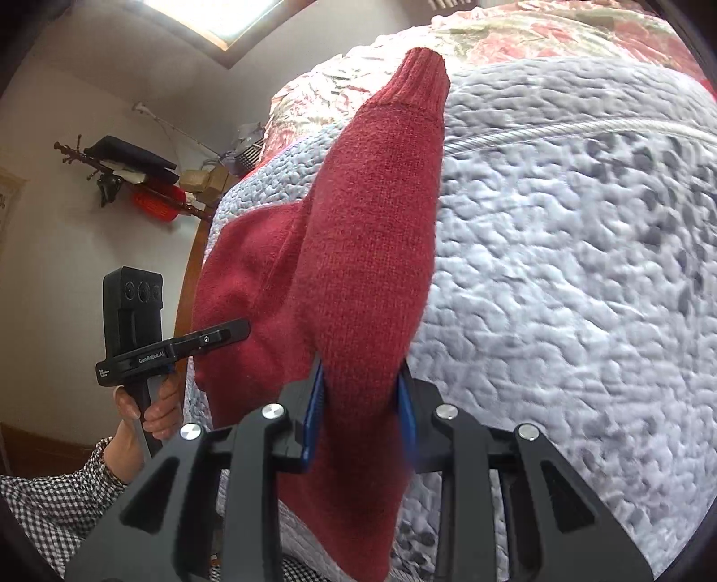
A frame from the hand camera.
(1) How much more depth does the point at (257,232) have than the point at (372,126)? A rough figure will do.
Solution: 11 centimeters
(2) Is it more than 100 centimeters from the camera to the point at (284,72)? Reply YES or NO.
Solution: YES
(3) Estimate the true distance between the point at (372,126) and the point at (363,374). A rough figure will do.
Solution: 10 centimeters
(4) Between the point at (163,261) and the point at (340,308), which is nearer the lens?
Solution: the point at (340,308)
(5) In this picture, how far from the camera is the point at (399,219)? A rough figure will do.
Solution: 10 centimeters
